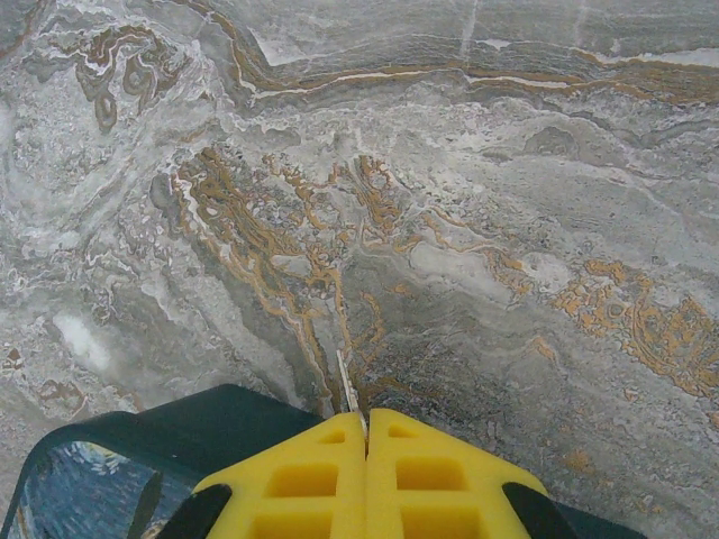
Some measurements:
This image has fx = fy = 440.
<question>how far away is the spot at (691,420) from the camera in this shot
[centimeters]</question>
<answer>14.3</answer>
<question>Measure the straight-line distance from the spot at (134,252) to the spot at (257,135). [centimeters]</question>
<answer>7.1</answer>
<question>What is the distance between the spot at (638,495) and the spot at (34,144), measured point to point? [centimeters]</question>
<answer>27.9</answer>
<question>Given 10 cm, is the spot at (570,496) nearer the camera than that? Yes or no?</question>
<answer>no</answer>
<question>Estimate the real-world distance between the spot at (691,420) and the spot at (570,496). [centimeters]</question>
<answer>4.7</answer>
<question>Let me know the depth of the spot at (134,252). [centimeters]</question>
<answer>18.3</answer>
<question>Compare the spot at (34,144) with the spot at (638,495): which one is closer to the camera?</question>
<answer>spot at (638,495)</answer>
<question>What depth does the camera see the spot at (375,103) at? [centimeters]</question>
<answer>17.2</answer>
